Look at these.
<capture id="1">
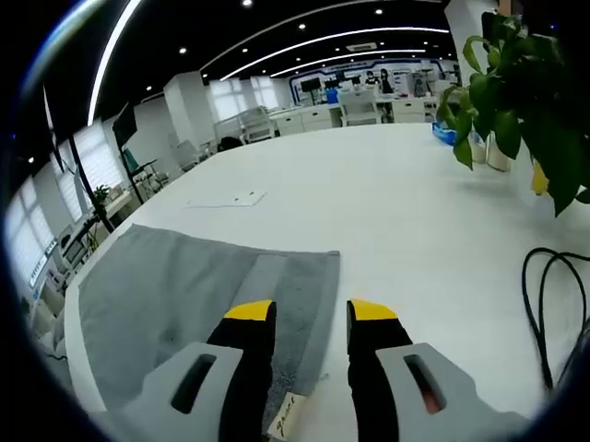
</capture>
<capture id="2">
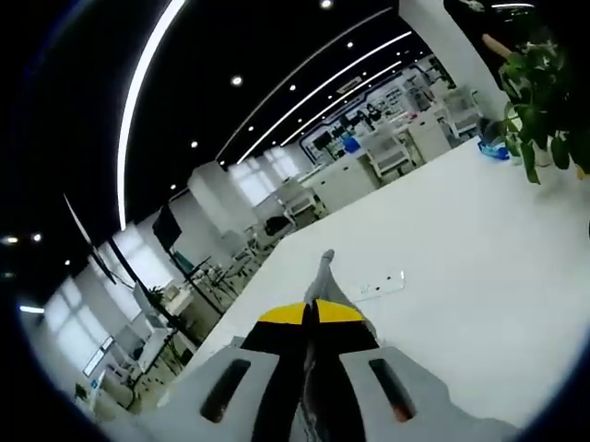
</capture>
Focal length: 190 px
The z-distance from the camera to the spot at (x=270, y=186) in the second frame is 560.7 centimetres.
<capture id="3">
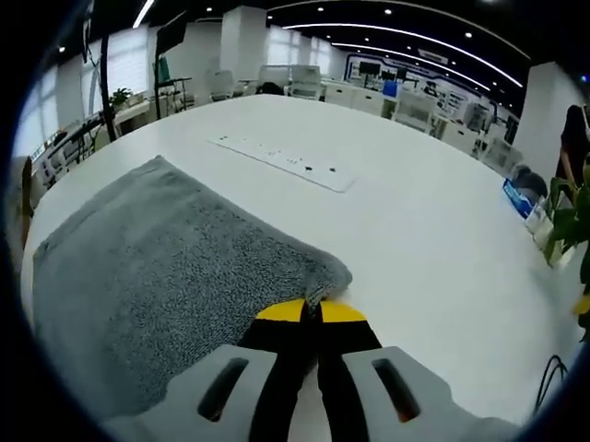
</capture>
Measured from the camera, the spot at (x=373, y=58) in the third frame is 445.1 centimetres away.
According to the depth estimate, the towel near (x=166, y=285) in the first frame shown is 21.3 centimetres from the camera.
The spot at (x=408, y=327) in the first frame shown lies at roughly 11.8 centimetres from the camera.
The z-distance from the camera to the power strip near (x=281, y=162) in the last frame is 27.4 centimetres.
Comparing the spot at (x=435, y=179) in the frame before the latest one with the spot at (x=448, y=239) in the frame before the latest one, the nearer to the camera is the spot at (x=448, y=239) in the frame before the latest one.
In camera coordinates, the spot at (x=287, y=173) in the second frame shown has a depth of 551.2 centimetres.
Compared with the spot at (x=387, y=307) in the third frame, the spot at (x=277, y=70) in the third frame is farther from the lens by 206.2 centimetres.
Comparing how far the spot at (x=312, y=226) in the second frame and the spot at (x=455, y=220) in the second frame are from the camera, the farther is the spot at (x=312, y=226) in the second frame.
